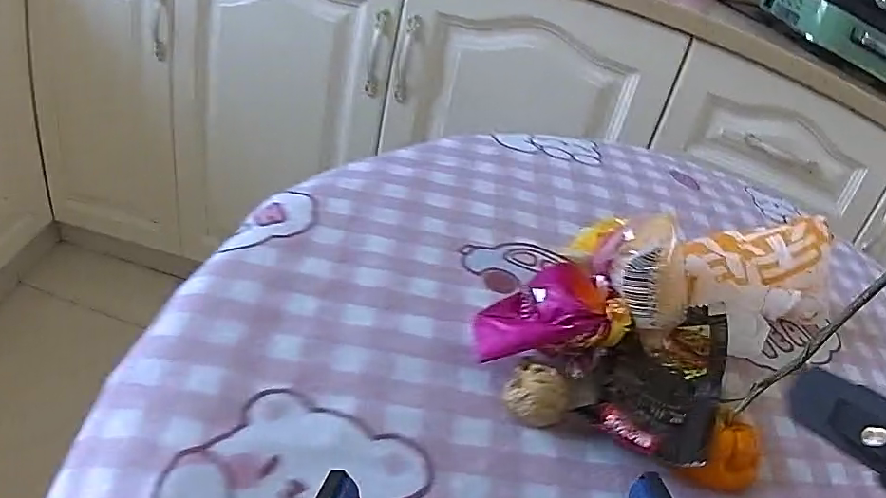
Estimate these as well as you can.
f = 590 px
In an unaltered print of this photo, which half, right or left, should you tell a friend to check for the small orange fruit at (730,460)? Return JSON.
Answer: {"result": "right"}
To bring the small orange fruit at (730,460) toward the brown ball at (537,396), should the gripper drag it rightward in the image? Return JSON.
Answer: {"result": "no"}
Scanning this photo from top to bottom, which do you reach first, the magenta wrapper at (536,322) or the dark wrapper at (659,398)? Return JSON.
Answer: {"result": "the magenta wrapper"}
